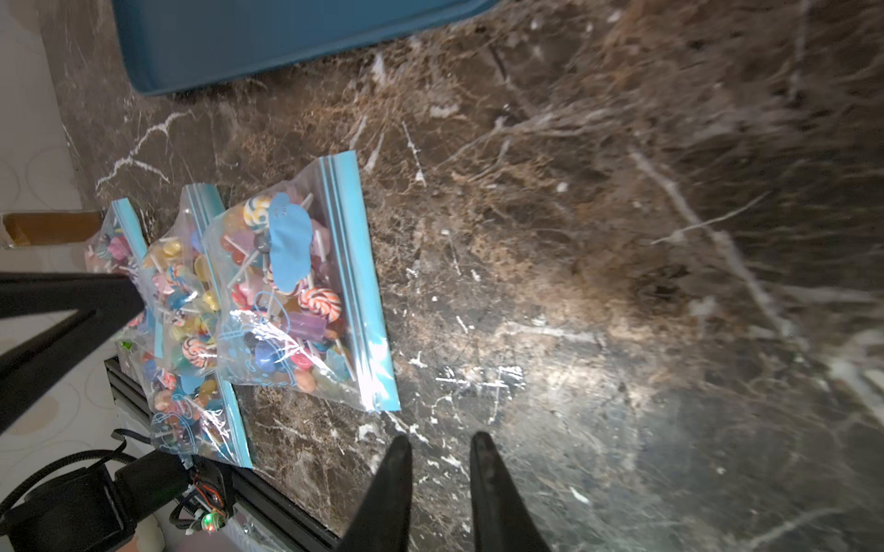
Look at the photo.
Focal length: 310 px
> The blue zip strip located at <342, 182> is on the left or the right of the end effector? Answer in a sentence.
To grasp the blue zip strip located at <342, 182>, the jaws have to slide left.
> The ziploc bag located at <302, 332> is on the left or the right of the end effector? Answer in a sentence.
To grasp the ziploc bag located at <302, 332>, the jaws have to slide left.
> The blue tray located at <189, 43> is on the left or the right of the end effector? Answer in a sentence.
To grasp the blue tray located at <189, 43>, the jaws have to slide left.
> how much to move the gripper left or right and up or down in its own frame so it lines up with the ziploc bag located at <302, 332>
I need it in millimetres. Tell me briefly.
Shift 96 millimetres left and 40 millimetres down.
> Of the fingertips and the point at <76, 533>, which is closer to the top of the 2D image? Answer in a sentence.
The fingertips are nearer the top of the 2D image than the point at <76, 533>.
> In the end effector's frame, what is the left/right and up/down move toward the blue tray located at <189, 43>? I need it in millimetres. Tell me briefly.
The gripper should go 202 millimetres left and 132 millimetres up.
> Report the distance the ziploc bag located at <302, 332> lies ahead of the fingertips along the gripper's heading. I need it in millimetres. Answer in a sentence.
To be level with the ziploc bag located at <302, 332>, the gripper must still advance 110 millimetres.
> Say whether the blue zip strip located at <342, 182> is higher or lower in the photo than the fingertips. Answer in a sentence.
The blue zip strip located at <342, 182> is higher in the photo.
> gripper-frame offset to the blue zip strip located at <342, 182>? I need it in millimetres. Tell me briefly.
Shift 60 millimetres left, 50 millimetres up and 127 millimetres forward.
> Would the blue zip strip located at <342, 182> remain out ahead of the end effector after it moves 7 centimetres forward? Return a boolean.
true
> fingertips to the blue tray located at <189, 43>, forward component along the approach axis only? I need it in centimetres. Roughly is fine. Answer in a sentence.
In the pointing direction, the distance still to close between the jaws and the blue tray located at <189, 43> is 23 centimetres.
